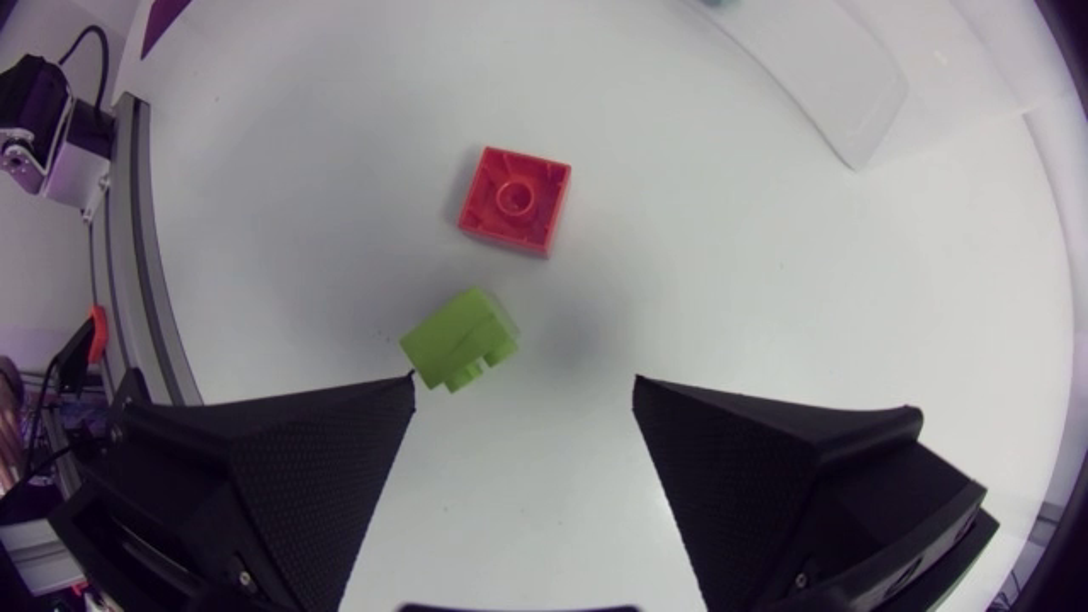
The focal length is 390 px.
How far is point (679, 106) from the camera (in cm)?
15.0
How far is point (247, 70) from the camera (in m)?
0.18
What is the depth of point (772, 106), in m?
0.15
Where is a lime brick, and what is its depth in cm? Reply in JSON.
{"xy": [463, 337], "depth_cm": 11.8}
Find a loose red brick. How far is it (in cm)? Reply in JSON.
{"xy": [515, 198], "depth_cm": 13.9}
